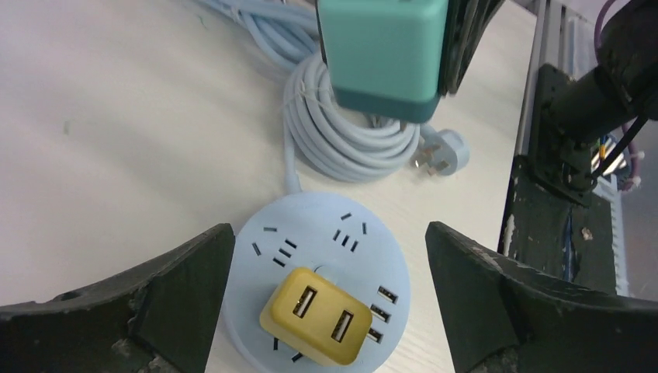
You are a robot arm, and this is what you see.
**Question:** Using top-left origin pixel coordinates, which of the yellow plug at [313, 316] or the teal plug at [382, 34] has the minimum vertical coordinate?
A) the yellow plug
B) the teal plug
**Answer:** B

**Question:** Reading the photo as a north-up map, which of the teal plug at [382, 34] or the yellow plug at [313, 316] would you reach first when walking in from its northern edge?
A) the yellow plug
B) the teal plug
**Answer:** B

